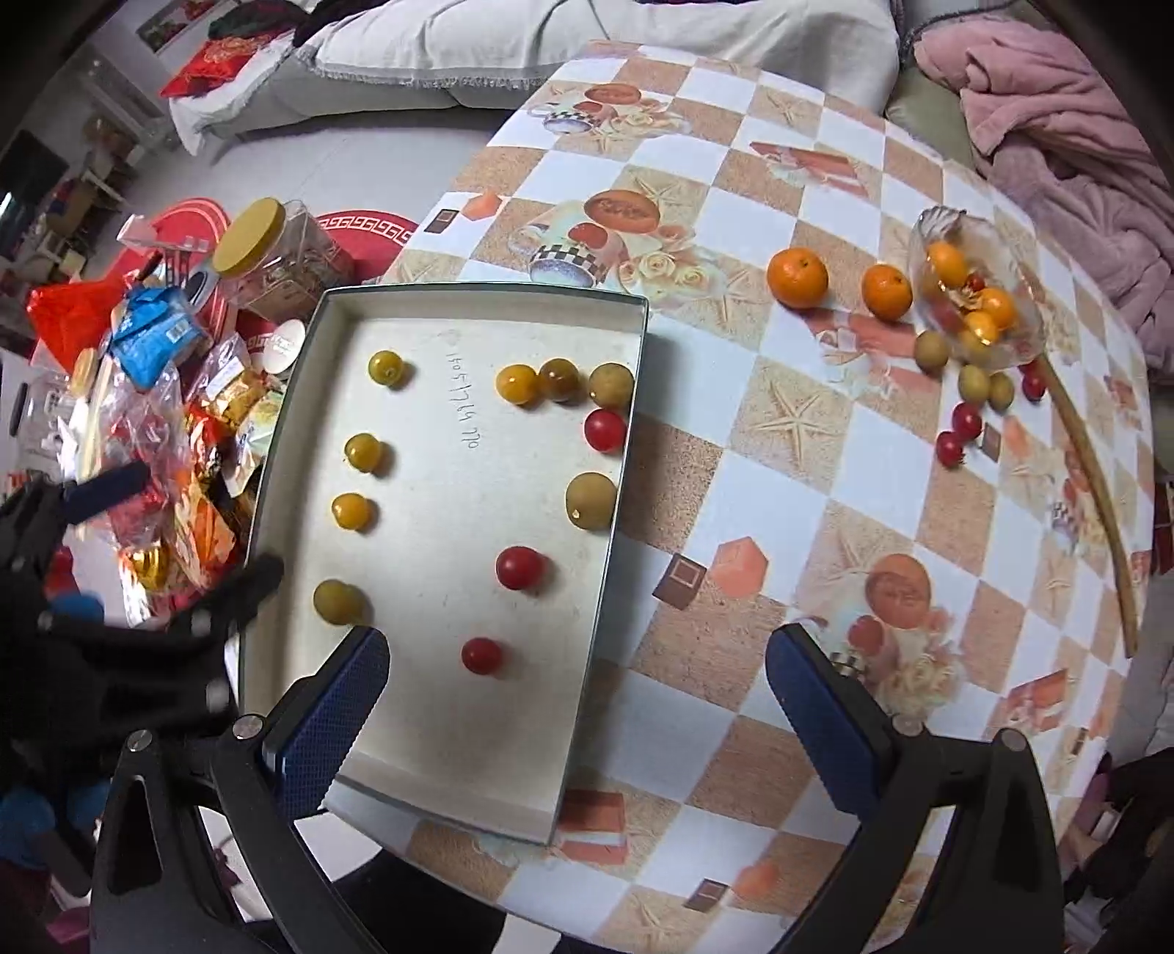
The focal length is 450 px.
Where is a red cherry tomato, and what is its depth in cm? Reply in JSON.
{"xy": [519, 564], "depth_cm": 21.8}
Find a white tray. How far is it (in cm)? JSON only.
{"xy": [454, 743], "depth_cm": 22.5}
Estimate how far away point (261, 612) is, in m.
0.231
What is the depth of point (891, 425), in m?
0.225
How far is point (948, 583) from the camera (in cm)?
20.6
